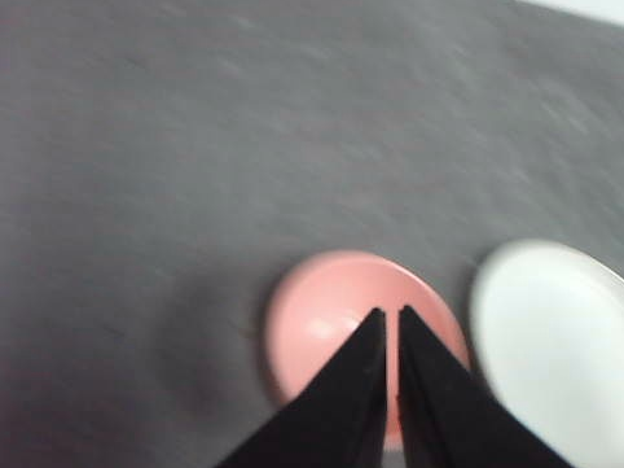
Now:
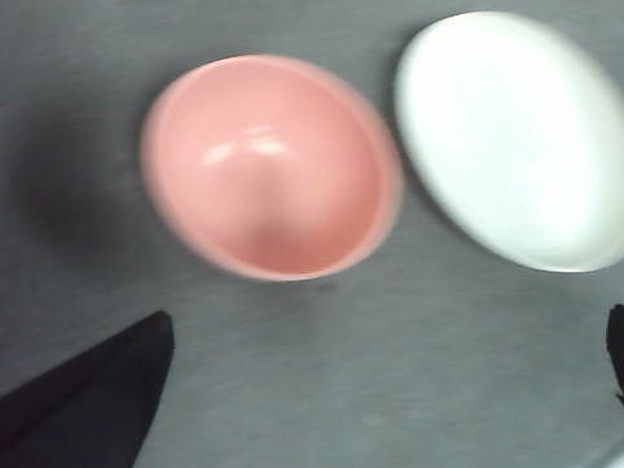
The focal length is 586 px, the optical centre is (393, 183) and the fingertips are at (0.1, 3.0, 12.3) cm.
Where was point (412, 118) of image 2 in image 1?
[483, 328]
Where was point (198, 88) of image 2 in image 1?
[323, 277]
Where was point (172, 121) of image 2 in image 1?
[297, 302]
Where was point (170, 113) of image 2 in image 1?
[297, 296]
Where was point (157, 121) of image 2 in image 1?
[285, 301]
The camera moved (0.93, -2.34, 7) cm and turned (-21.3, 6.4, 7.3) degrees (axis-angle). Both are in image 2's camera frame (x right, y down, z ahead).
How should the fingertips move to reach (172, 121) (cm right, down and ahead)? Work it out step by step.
Same point in image 1: (297, 302)
Lens distortion: small
Corrected for the turn = (297, 302) rotated by (21.3, -6.4, -7.3) degrees = (231, 98)
Shift in x = 231 - 172 = 59 px
Pixels from centre = 231 - 393 = -162 px
Depth = (focal length · move right - pixels from centre · move ahead) / shift = (586 · 0.93 - (-162) · 7) / 59 = (544.98 - (-1134)) / 59 = 1678.98 / 59 = 28.5 cm
Right of the camera = (x - centre x) · depth / focal length = (172 - 393) · 28.5 / 586 = -10.7 cm
Down from the camera = (y - centre y) · depth / focal length = (121 - 183) · 28.5 / 586 = -3.0 cm
Offset = (right, down, depth) - fingertips = (-10.7, -3.0, 28.5) - (0.1, 3.0, 12.3) = (-10.8, -6.0, 16.2) cm
Between the fingers? no
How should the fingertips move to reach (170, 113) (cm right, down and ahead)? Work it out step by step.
Same point in image 1: (297, 296)
Lens distortion: small
Corrected for the turn = (297, 296) rotated by (21.3, -6.4, -7.3) degrees = (230, 92)
Shift in x = 230 - 170 = 60 px
Pixels from centre = 230 - 393 = -163 px
Depth = (focal length · move right - pixels from centre · move ahead) / shift = (586 · 0.93 - (-163) · 7) / 60 = (544.98 - (-1141)) / 60 = 1685.98 / 60 = 28.1 cm
Right of the camera = (x - centre x) · depth / focal length = (170 - 393) · 28.1 / 586 = -10.7 cm
Down from the camera = (y - centre y) · depth / focal length = (113 - 183) · 28.1 / 586 = -3.4 cm
Offset = (right, down, depth) - fingertips = (-10.7, -3.4, 28.1) - (0.1, 3.0, 12.3) = (-10.8, -6.4, 15.8) cm
Between the fingers? no
